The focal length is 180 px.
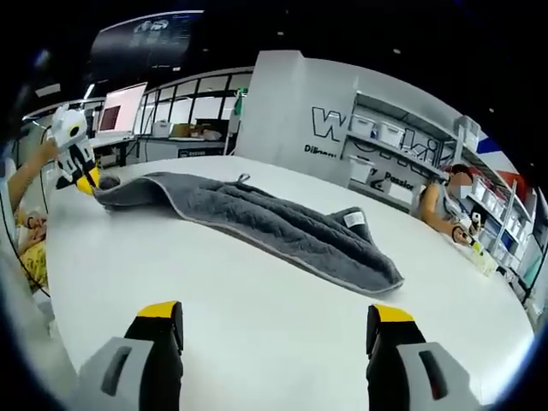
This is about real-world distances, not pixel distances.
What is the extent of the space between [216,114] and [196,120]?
0.54m

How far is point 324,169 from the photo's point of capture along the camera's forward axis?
7.976 feet

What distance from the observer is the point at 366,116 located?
2078 mm

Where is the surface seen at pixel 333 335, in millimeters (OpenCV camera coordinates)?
(62, 125, 157)

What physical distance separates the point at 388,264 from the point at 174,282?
32.9 cm

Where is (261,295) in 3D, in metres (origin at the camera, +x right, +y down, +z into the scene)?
(-0.016, 0.089, 0.196)

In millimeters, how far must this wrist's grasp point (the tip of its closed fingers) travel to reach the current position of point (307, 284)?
110

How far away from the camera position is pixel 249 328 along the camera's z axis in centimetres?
15.2

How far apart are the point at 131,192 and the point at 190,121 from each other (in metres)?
4.39

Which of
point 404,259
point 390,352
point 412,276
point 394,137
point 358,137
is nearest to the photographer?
point 390,352

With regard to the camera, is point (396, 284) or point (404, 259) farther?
point (404, 259)

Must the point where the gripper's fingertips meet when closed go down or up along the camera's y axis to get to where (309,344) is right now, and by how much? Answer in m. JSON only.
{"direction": "down", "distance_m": 0.069}

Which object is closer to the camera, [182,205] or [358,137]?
[182,205]

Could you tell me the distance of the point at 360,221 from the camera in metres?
0.38

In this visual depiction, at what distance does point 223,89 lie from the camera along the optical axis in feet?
10.00

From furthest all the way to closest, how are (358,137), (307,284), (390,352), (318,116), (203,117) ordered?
(203,117), (318,116), (358,137), (307,284), (390,352)

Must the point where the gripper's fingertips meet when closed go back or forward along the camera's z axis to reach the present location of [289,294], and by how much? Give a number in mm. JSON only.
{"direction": "forward", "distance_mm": 78}

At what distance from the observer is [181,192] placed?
337mm

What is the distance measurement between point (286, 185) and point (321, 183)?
282mm

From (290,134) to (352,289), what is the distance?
2.65 m

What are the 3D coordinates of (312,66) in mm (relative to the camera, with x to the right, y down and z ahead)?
(570, -2370, 2005)

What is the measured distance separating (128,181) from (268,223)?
0.30 meters

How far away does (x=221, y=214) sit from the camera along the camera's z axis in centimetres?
33.0

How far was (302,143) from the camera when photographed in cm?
247.1

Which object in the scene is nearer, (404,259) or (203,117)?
(404,259)

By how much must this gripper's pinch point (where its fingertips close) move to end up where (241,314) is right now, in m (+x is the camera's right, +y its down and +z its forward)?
(-0.047, 0.043, 0.038)

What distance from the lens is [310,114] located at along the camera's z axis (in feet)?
7.54
